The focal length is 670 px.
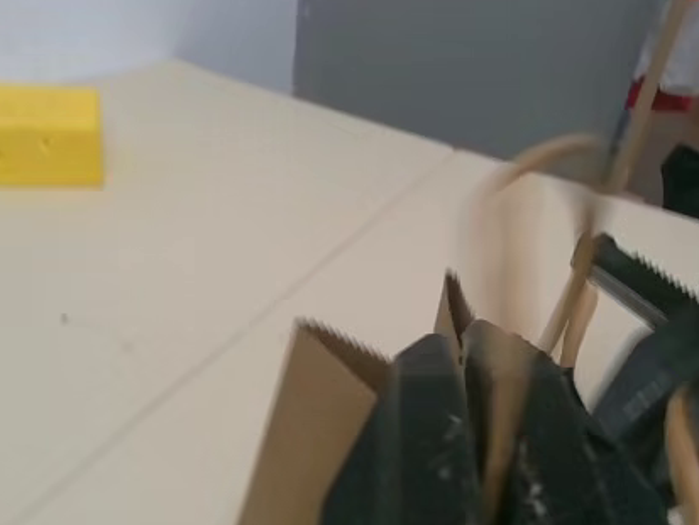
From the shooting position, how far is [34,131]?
488 mm

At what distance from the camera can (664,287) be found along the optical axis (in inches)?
6.67

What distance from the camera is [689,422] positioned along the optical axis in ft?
0.400

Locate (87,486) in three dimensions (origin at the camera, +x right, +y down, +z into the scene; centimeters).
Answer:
(-11.3, 9.7, 29.3)

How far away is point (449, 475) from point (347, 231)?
46.1 cm

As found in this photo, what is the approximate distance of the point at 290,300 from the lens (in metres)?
0.428

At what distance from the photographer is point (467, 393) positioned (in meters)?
0.076

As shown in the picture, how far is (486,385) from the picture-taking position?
74mm

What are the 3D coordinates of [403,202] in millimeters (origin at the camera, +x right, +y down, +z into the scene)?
(46, -50, 563)

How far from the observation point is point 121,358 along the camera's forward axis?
36.3 cm

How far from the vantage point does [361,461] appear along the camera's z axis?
66 mm

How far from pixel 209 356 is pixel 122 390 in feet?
0.160

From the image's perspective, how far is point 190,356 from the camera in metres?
0.371

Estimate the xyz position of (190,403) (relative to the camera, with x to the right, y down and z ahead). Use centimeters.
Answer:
(-7.9, 7.1, 34.1)
